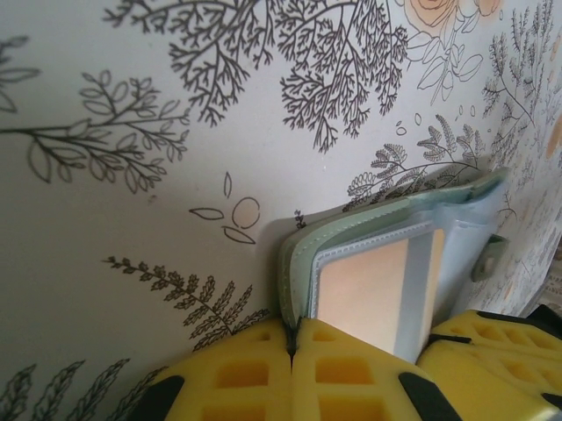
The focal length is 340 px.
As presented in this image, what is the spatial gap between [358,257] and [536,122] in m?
0.20

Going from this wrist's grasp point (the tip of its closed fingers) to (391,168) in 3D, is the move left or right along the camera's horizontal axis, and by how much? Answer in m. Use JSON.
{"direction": "right", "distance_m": 0.033}

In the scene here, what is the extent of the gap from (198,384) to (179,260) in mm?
23

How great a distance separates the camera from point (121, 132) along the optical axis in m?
0.05

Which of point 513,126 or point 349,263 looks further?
point 513,126

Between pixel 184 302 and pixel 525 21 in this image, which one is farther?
pixel 525 21

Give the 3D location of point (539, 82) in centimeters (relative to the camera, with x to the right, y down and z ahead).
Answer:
(15.1, -7.6, 20.0)

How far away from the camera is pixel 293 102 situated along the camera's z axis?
0.07 m

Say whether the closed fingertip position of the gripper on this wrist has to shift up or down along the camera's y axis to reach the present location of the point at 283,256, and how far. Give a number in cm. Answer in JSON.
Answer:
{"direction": "up", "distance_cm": 2.3}

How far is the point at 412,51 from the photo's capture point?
9.8 centimetres

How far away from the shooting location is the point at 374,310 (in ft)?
0.38

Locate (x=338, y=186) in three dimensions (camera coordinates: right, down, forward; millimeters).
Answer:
(15, -7, 93)

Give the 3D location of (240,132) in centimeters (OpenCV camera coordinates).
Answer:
(-0.8, -1.5, 6.6)

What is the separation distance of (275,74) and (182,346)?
0.06 metres

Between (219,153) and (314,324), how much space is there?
0.158ft

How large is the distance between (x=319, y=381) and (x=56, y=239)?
0.05 m

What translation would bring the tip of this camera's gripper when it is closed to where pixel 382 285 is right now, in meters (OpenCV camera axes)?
(0.032, -0.009, 0.022)

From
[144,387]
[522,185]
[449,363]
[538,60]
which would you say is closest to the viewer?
[144,387]

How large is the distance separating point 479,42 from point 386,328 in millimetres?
113

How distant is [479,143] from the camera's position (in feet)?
0.52

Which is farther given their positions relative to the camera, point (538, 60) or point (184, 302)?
point (538, 60)

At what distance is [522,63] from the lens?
6.64 inches

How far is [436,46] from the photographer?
0.351 feet

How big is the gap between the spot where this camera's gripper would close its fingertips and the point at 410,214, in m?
0.06

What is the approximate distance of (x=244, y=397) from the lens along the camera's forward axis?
57 millimetres

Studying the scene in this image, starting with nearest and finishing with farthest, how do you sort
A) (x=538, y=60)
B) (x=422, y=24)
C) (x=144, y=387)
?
(x=144, y=387), (x=422, y=24), (x=538, y=60)

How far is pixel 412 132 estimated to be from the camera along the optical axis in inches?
4.42
